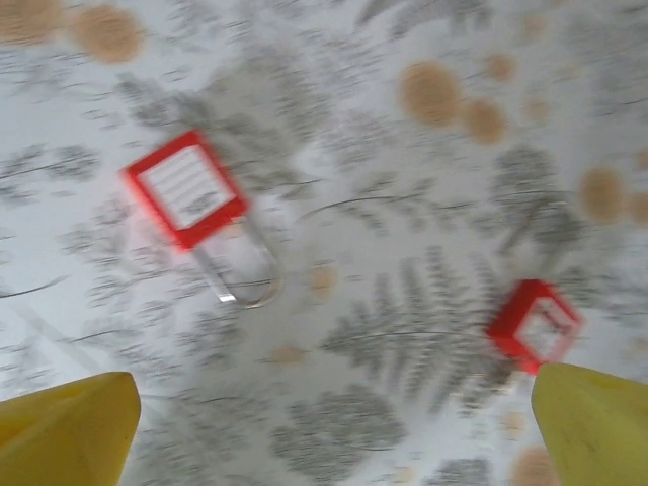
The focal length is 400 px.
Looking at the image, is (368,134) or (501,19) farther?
(501,19)

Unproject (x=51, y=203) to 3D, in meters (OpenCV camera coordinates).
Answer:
(-0.127, -0.019, 0.180)

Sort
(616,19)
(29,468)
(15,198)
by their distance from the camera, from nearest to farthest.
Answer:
(29,468) < (15,198) < (616,19)

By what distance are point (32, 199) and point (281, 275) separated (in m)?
0.120

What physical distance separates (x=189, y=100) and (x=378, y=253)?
12.8 centimetres

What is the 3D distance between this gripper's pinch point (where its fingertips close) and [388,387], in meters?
0.141

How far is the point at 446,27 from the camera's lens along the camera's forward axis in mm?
245

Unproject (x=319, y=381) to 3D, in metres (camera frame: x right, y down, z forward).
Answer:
(-0.004, 0.074, 0.212)

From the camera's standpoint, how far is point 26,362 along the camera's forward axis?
17.4 centimetres

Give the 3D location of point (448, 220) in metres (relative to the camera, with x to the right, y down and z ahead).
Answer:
(0.073, -0.014, 0.239)

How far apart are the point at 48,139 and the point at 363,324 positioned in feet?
0.593

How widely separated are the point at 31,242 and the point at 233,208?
0.301ft

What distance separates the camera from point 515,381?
24.8 centimetres

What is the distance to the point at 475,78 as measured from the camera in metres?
0.249

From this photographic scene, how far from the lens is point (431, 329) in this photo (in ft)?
0.763

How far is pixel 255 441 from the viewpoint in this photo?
0.201 m

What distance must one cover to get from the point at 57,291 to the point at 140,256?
0.038 metres

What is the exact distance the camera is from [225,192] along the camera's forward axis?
18.3cm

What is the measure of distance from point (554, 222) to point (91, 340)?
280 millimetres

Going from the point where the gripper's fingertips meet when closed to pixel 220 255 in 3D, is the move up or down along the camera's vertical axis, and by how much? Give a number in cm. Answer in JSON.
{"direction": "up", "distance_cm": 2.8}

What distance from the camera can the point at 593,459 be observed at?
7.4cm

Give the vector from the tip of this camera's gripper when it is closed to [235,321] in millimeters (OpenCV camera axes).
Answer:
(-49, 5, 107)

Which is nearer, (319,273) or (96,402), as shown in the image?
(96,402)

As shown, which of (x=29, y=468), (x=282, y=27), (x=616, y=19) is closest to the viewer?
(x=29, y=468)

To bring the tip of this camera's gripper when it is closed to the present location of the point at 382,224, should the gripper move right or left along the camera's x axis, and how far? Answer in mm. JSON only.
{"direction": "right", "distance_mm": 30}

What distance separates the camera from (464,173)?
0.800 feet

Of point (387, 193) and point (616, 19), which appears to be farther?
point (616, 19)
